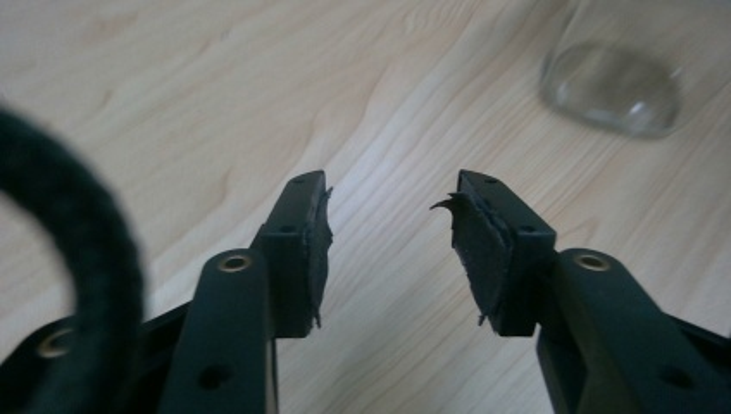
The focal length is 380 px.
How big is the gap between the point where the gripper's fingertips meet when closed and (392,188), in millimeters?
61

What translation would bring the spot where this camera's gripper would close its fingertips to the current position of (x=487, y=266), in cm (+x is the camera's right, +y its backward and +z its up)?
(1.8, 2.5, -1.2)

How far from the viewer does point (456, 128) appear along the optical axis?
0.191 metres

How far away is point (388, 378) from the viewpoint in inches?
5.07

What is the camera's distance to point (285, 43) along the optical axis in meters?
0.230

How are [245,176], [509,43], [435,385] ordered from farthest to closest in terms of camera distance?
[509,43] → [245,176] → [435,385]

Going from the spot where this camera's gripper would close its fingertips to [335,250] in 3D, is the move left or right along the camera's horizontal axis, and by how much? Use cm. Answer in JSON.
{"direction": "left", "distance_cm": 2.2}

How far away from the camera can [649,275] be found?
0.148 meters

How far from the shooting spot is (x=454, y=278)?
148 millimetres

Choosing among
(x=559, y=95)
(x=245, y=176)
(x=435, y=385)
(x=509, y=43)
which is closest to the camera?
(x=435, y=385)

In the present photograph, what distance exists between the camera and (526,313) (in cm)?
8.1

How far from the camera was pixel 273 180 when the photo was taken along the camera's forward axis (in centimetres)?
17.5

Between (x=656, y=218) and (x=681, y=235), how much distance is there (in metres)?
0.011

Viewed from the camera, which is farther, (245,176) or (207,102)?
(207,102)

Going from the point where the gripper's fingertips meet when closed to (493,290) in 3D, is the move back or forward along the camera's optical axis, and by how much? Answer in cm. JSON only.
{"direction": "back", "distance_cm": 2.9}

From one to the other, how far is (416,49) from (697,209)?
163 mm

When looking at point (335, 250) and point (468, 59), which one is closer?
point (335, 250)

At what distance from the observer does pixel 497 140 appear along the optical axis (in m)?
0.186

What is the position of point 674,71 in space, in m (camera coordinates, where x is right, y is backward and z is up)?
(0.178, -0.214, 0.078)

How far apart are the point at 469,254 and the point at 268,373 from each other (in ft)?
0.205

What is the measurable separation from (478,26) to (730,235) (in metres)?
0.172

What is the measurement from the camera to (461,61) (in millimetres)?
220

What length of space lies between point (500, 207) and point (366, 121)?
0.121 meters

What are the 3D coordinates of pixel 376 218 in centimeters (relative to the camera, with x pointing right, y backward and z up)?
(0.5, -16.3, -0.5)

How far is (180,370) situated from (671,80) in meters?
0.271

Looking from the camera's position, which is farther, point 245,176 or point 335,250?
point 245,176

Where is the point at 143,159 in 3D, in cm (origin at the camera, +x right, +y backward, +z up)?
(-10.9, -18.2, 2.3)
